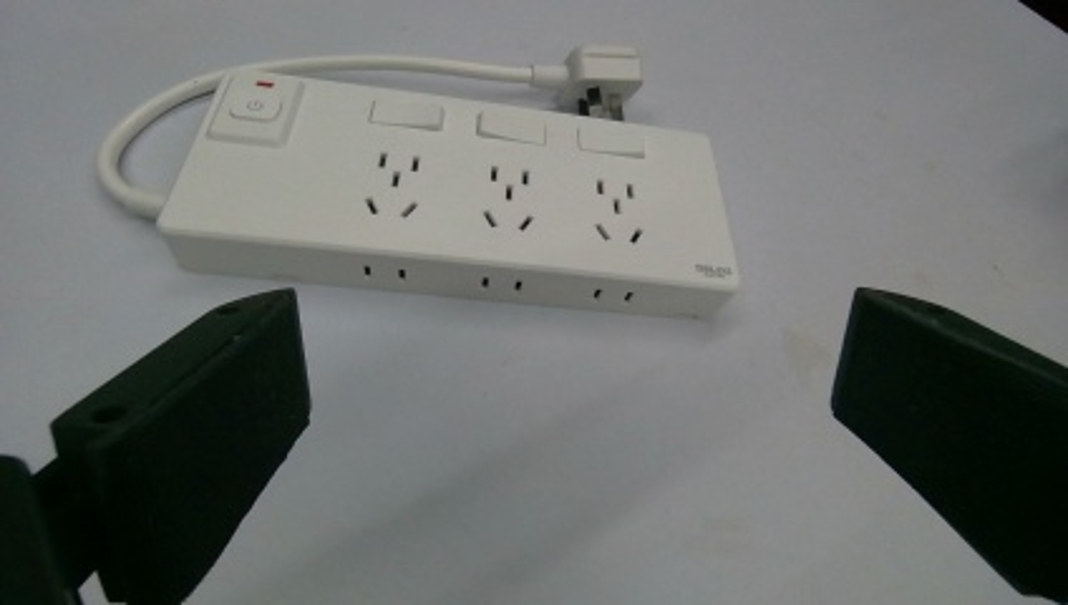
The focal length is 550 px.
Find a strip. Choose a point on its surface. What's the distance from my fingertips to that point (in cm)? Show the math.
Where the fingertips would meet: pixel (583, 312), depth ≈ 11.2 cm
Strip: pixel (442, 195), depth ≈ 21.1 cm
Ahead = object depth − fingertip depth = 21.1 − 11.2 = 9.9 cm
Right of the fingertips ≈ -4.5 cm
Down from the fingertips ≈ -4.3 cm
Distance = √(ahead² + right² + down²) = √(9.9² + (-4.5)² + (-4.3)²) = 11.7 cm
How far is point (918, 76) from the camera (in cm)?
35.4
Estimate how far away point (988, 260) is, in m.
0.279
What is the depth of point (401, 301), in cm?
21.2
